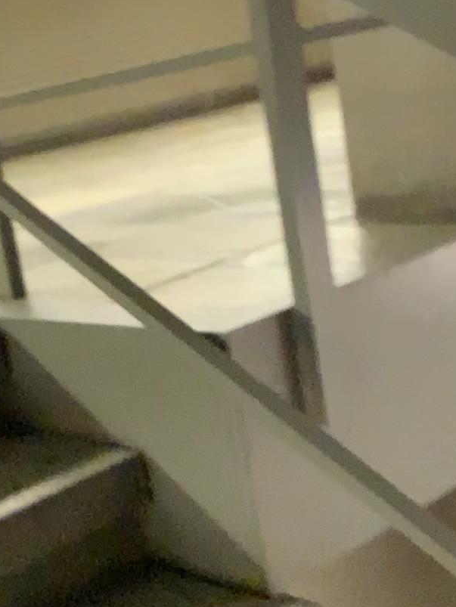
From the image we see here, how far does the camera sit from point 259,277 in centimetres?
182

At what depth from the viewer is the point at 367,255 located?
2.09 meters

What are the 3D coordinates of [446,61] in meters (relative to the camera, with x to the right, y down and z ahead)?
(0.35, -0.39, 2.01)

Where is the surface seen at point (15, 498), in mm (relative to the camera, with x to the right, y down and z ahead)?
(-266, 244, 1505)

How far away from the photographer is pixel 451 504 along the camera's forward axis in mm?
2068

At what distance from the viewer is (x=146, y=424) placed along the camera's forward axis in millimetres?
1611

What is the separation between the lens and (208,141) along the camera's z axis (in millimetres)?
3741

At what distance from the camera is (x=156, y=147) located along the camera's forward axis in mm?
3724

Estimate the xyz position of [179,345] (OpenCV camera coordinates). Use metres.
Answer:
(-0.06, 0.05, 1.52)

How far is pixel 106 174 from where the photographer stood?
132 inches

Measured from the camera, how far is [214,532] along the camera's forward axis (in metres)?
1.59

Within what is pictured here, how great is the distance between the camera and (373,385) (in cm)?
163
